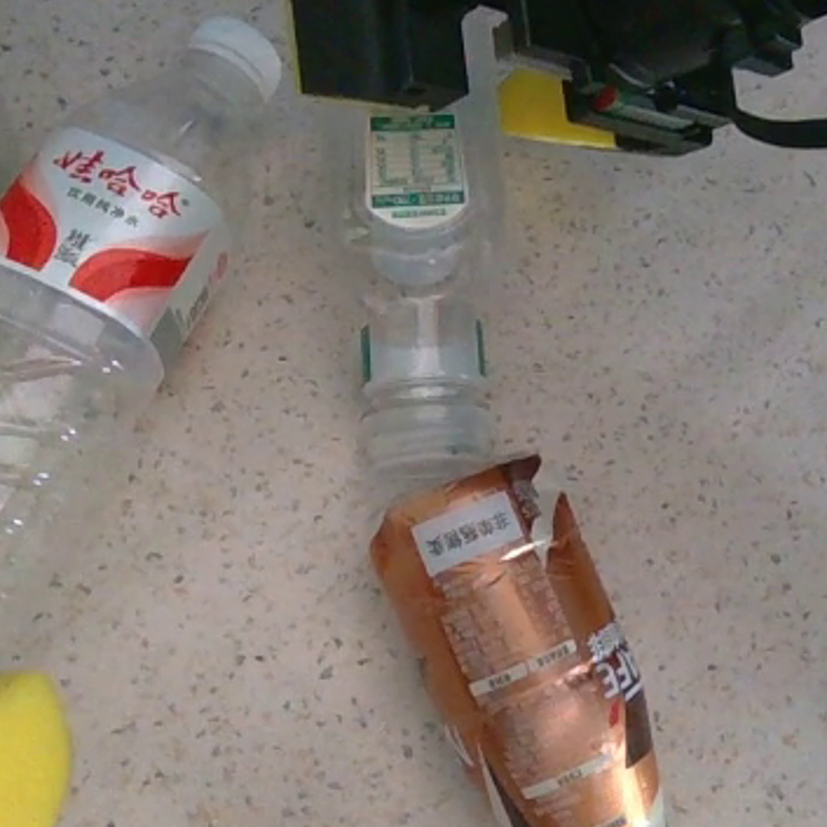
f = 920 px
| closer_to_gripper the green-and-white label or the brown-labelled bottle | the brown-labelled bottle |
